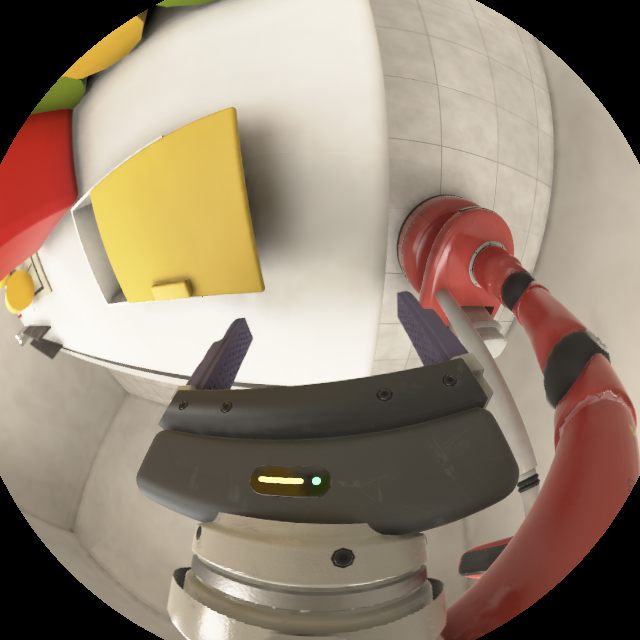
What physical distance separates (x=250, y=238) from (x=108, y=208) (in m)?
0.118

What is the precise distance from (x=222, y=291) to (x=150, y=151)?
10.0 cm

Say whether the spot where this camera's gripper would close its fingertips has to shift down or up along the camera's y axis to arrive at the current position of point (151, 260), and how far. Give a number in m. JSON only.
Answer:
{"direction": "up", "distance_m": 0.037}

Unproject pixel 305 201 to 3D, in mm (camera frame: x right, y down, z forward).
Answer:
(-10, -78, 127)

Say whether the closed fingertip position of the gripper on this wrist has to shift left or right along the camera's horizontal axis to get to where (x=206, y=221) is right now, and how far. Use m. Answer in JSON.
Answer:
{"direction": "left", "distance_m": 0.060}

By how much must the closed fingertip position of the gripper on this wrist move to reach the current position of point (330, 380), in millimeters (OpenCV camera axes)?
(12, 72, 88)

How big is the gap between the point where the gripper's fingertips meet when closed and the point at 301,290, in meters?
0.031

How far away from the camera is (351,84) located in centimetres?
7.2

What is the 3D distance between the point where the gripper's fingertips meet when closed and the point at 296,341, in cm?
6.2

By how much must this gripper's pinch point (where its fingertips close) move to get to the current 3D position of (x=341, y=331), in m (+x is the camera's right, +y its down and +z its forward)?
(0.019, 0.013, 0.041)

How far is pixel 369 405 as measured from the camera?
5.5 cm

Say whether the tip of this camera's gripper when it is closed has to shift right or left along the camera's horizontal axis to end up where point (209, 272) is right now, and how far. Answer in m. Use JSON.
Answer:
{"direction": "left", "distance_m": 0.065}

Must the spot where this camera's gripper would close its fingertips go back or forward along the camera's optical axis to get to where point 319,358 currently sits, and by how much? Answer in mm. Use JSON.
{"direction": "forward", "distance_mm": 65}

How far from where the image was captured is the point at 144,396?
7.355 feet

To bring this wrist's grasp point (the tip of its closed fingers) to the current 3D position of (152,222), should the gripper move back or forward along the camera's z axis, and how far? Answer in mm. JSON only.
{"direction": "back", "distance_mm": 61}

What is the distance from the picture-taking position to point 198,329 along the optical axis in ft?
0.678

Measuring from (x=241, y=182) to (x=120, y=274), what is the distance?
0.128 m

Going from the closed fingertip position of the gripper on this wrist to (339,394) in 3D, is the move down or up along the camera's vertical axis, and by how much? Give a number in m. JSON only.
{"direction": "down", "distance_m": 0.024}

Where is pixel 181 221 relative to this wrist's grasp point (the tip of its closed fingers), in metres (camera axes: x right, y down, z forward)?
(-0.077, -0.052, -0.060)

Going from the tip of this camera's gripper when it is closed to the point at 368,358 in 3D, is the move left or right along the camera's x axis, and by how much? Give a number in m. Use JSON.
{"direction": "right", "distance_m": 0.050}
